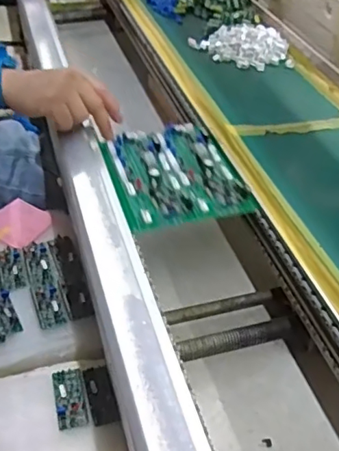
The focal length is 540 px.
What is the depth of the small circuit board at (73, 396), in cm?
64.7
